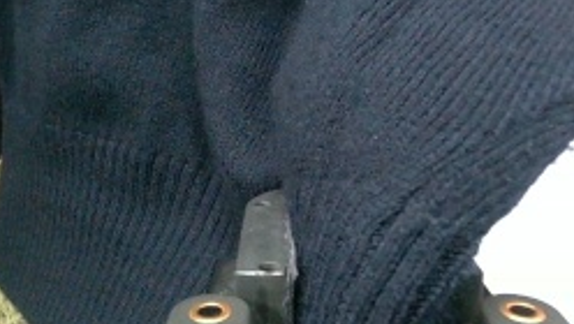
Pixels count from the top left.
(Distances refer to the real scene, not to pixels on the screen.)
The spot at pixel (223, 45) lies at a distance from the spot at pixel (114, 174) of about 5.8 cm.
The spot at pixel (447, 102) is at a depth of 8.0 cm.
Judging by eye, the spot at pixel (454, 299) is 7.5 cm from the camera.
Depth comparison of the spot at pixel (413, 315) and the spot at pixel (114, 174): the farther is the spot at pixel (114, 174).
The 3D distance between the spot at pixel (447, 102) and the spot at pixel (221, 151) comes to 6.6 cm.
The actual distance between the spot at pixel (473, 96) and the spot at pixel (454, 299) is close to 3.2 cm.
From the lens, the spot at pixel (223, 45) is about 13.3 cm away.
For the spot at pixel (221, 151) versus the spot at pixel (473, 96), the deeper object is the spot at pixel (221, 151).
